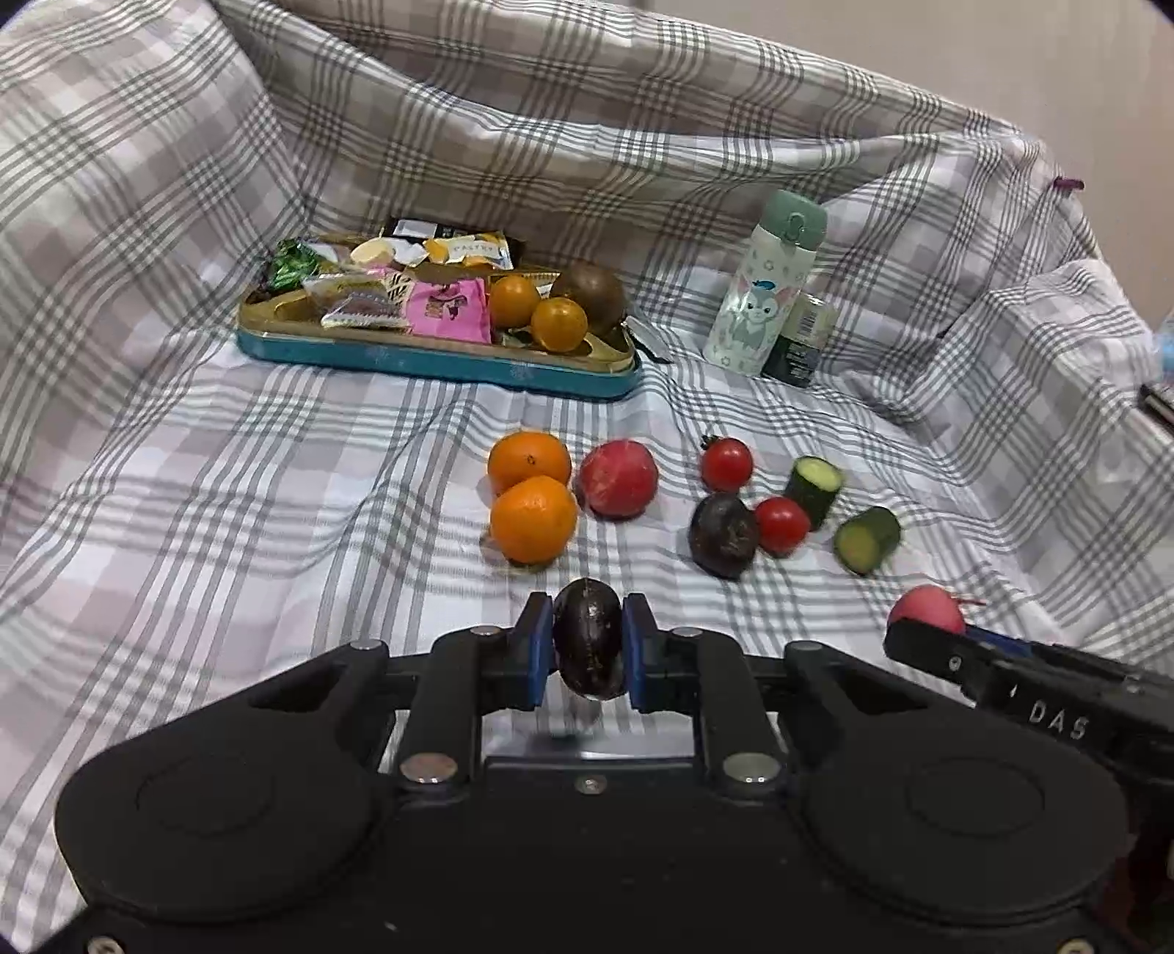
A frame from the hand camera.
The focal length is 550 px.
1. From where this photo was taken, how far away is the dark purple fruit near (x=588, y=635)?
Around 142 millimetres.
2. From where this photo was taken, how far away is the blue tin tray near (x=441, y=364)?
Around 355 millimetres.
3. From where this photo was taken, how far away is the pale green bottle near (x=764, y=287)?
Around 469 millimetres.
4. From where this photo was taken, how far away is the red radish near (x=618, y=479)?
Around 285 millimetres.
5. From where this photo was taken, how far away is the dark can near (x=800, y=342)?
Around 514 millimetres.
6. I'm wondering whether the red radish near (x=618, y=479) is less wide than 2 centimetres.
Nope.
